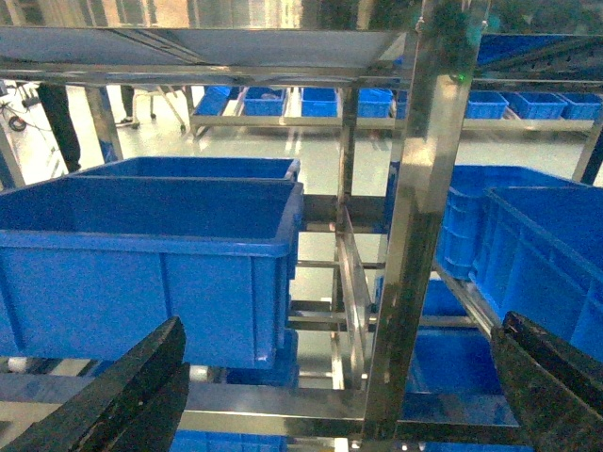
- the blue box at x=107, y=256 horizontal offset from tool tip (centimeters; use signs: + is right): -23
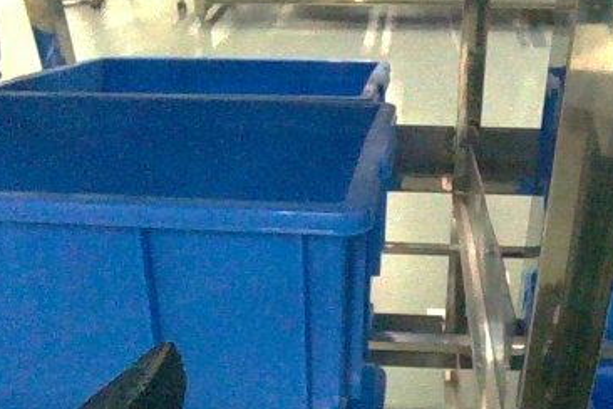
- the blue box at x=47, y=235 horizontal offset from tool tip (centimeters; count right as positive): -23
